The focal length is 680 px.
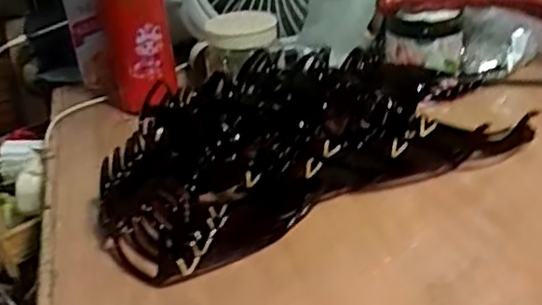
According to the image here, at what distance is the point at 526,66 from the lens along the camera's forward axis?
2.570ft

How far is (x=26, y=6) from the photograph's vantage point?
1.20m

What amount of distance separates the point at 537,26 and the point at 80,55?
1.727ft

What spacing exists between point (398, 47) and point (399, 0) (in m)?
0.05

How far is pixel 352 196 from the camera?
0.55 m

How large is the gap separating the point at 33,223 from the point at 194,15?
31.3 cm

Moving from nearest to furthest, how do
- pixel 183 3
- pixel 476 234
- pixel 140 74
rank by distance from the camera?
pixel 476 234 < pixel 140 74 < pixel 183 3

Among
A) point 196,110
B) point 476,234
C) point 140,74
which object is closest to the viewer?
point 476,234

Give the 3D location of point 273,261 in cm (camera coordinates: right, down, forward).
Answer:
(0.2, 7.8, 48.9)

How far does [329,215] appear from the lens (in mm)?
536

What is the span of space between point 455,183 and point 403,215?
0.07 metres

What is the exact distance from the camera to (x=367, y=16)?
0.82 meters

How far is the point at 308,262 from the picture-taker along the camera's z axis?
49.3cm

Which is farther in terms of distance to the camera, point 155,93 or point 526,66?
point 526,66

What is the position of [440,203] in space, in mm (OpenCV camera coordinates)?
(139, 42, 558)

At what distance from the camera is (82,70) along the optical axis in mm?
839

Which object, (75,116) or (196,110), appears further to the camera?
(75,116)

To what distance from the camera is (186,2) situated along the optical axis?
2.682 ft

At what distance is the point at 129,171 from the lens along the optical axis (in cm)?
56.5

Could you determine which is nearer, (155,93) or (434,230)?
(434,230)

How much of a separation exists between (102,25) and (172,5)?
9.7 centimetres

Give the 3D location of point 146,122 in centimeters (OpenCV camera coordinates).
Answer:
(-11.1, -2.7, 61.6)
